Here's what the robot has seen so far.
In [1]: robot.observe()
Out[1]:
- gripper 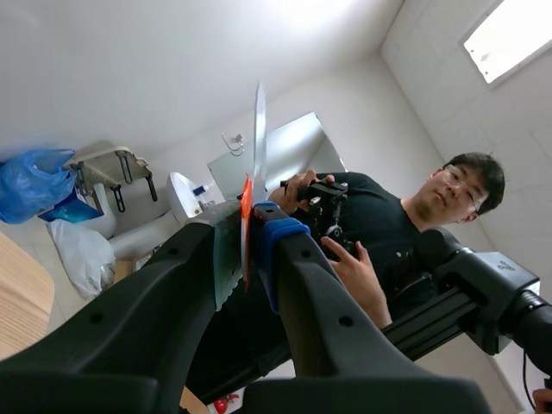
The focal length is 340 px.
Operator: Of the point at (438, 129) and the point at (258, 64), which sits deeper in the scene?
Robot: the point at (438, 129)
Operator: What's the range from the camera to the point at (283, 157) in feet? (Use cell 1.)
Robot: 9.8 ft
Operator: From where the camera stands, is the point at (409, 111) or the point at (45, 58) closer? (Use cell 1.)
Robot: the point at (45, 58)
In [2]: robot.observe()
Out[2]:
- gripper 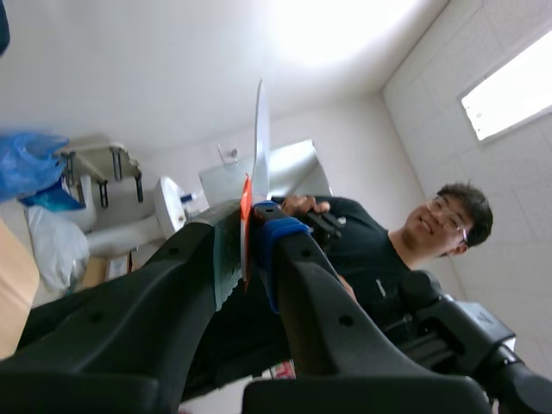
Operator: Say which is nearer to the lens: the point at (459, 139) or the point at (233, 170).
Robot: the point at (459, 139)
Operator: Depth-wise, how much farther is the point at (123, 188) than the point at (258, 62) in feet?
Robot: 2.2 ft
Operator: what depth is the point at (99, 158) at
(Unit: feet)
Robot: 6.6 ft
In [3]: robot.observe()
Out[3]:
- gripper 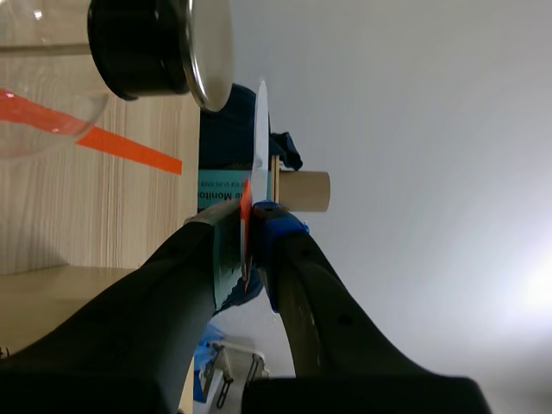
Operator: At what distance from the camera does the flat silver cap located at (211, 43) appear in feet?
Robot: 0.4 ft
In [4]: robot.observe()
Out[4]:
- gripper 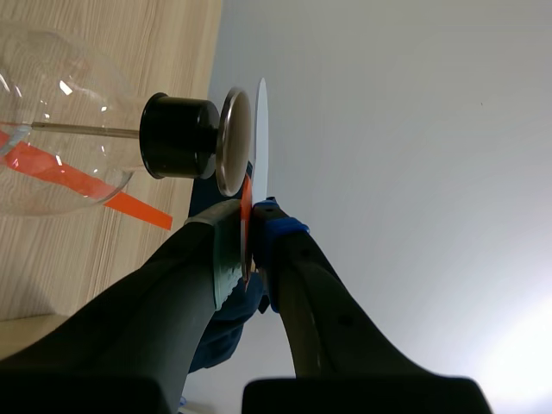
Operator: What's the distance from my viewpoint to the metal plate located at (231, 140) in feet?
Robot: 0.5 ft
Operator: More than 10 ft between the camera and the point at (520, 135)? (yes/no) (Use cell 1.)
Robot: no
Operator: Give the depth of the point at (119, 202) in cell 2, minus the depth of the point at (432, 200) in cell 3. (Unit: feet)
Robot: 4.1 ft
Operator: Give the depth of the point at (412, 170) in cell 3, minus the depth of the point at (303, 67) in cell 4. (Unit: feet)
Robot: 1.4 ft
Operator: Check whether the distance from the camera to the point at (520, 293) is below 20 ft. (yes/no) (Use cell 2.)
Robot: yes
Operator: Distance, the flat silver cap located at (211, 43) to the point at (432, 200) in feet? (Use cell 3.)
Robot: 4.0 ft
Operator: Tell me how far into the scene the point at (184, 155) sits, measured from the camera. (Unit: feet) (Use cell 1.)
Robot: 8.4 ft
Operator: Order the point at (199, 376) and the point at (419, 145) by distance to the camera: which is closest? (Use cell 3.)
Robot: the point at (419, 145)
